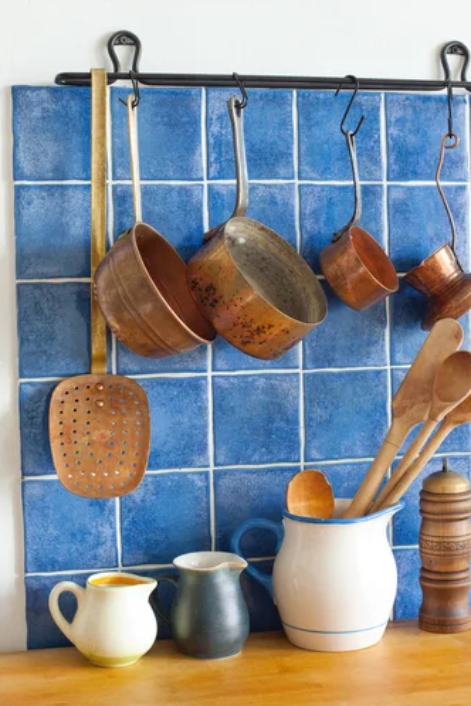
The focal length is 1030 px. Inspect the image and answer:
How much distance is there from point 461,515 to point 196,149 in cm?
61

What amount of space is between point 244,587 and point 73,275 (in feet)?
1.60

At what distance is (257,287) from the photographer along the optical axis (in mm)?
1373

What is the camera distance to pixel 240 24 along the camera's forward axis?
4.63 feet

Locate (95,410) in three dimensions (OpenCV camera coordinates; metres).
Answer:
(-0.19, 0.08, 1.37)

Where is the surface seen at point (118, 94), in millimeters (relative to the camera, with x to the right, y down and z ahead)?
(-156, -345, 1374)

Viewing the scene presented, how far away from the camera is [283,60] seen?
1423 millimetres

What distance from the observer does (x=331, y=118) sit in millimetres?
1437

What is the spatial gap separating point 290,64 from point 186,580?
0.71m

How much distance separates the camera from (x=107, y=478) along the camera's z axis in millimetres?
1368

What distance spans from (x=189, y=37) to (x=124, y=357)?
0.44 meters

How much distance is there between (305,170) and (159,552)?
1.85ft

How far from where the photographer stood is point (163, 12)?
4.55ft

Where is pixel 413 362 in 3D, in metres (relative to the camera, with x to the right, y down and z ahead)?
(0.25, 0.01, 1.43)

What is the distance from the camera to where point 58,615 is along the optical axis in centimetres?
131

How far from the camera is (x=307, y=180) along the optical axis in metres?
1.43

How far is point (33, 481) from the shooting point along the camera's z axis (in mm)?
1366

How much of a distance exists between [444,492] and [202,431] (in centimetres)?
34
